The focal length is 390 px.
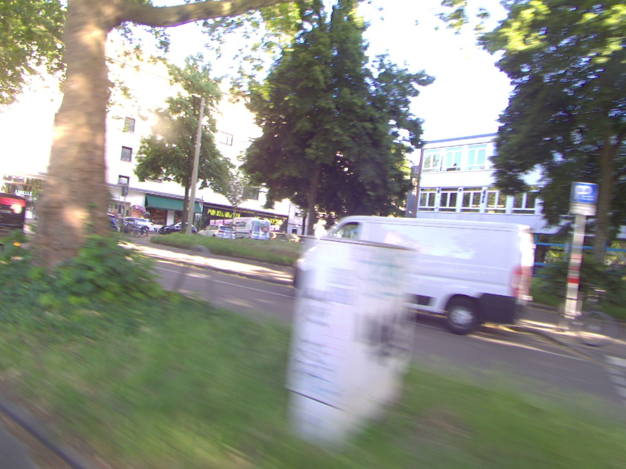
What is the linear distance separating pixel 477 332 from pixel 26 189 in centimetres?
5015

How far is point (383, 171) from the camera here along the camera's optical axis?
642 inches

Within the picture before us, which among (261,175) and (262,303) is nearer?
(262,303)

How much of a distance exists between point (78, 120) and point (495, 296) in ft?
23.6

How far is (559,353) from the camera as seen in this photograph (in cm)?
663

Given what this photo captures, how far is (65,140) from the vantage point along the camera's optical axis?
5.38 metres

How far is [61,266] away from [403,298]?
4468mm

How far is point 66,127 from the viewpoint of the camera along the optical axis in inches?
212

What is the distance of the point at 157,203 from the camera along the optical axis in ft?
139

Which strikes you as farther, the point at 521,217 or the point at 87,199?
the point at 521,217

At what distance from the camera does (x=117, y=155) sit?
40379 mm

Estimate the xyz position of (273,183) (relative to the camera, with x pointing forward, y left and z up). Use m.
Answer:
(19.64, 1.96, 2.45)

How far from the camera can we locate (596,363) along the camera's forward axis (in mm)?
6180

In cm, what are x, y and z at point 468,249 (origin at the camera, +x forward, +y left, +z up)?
(733, -302, -28)

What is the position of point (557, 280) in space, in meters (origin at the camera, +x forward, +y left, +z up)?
(12.53, -8.19, -1.49)

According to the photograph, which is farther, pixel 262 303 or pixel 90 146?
pixel 262 303

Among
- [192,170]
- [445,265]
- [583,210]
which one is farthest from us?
[192,170]

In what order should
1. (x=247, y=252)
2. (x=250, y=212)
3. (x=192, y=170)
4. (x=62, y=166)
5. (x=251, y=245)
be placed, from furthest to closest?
(x=250, y=212) → (x=192, y=170) → (x=251, y=245) → (x=247, y=252) → (x=62, y=166)

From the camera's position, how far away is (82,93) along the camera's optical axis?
5.44 meters

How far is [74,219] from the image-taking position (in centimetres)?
529

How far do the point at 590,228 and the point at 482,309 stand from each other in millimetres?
11968

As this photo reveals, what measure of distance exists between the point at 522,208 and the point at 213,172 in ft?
81.3

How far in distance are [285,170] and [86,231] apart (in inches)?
469
